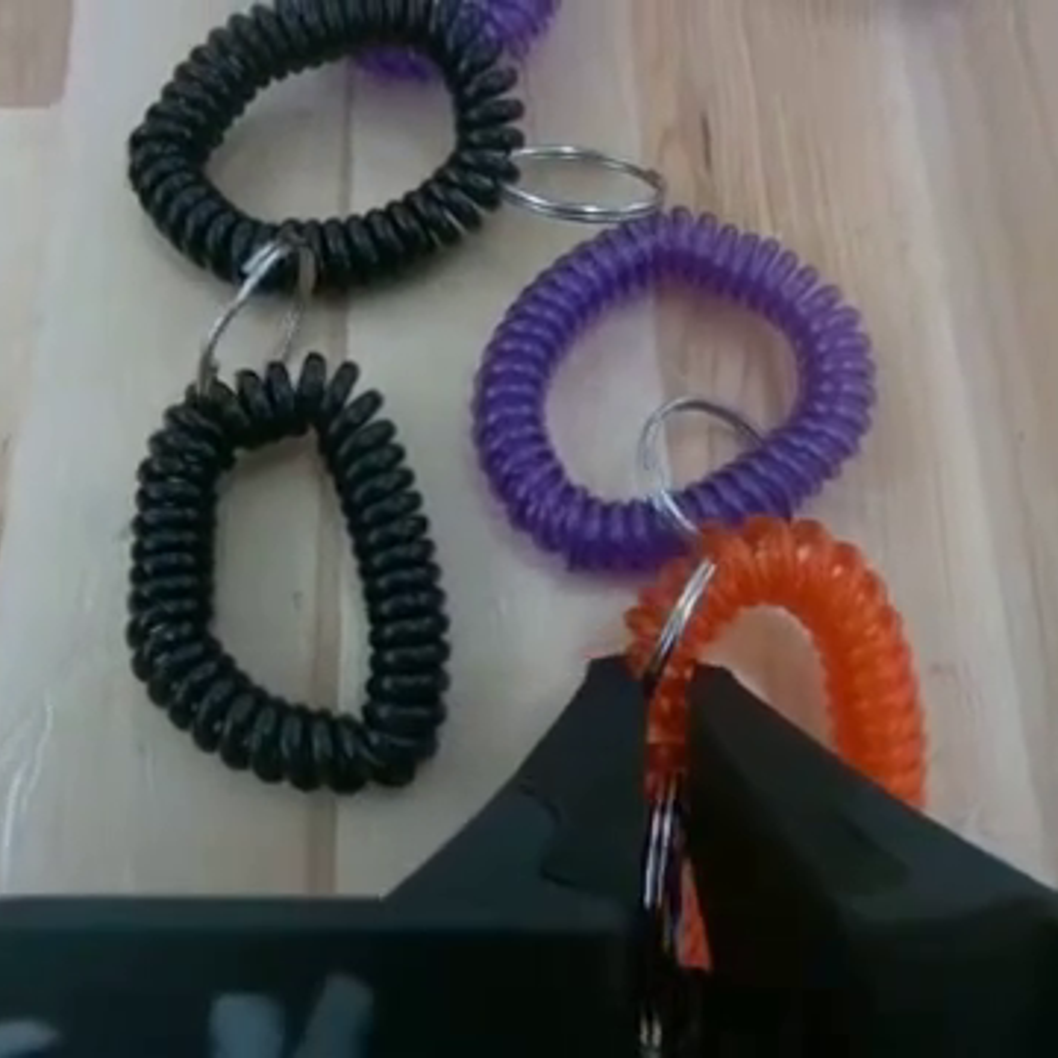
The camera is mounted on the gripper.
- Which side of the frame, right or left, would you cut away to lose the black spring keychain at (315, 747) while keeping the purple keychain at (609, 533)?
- left
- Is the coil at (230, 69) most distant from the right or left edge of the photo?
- right
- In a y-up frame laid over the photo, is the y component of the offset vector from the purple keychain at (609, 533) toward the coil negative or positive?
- positive
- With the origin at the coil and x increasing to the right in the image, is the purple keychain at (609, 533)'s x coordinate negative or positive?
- positive
